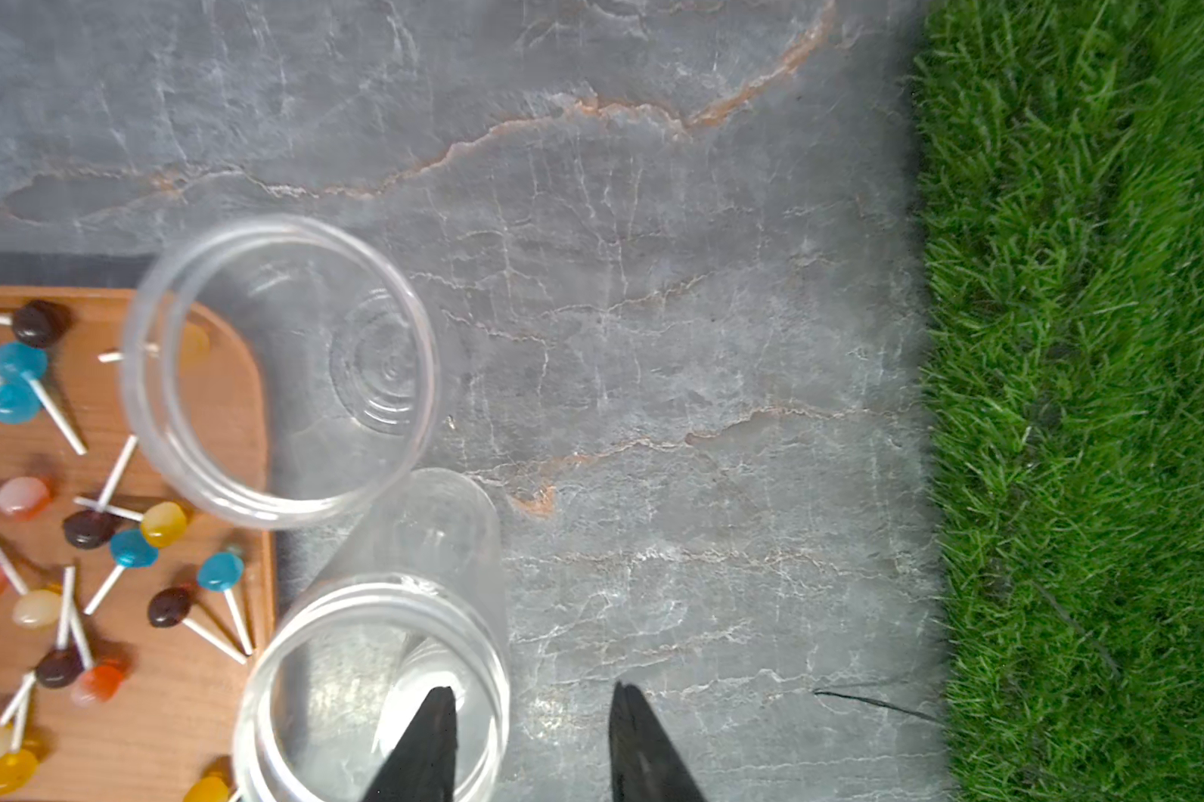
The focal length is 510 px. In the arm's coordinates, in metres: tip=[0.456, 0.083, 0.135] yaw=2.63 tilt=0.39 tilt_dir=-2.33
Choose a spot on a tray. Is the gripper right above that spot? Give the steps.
Tray: at (133, 750)
Spot straight below the gripper: (502, 533)
Offset right in the image ≈ -0.154 m
Offset up in the image ≈ -0.083 m
Image right, in the arm's axes = (cos(yaw), sin(yaw)) = (cos(2.63), sin(2.63)) = (-0.872, 0.490)
Image up, in the arm's axes = (-sin(yaw), cos(yaw)) = (-0.490, -0.872)
Move = offset right · image right + offset up · image up = -0.154 · (-0.872, 0.490) + (-0.083) · (-0.490, -0.872) = (0.175, -0.003) m
Target = tip + move = (0.456, 0.083) + (0.175, -0.003) = (0.631, 0.080) m
Distance to move = √(0.175² + (-0.003)²) = 0.175 m
Lined up (within 0.02 m)? 0.175 ≥ 0.02, so no
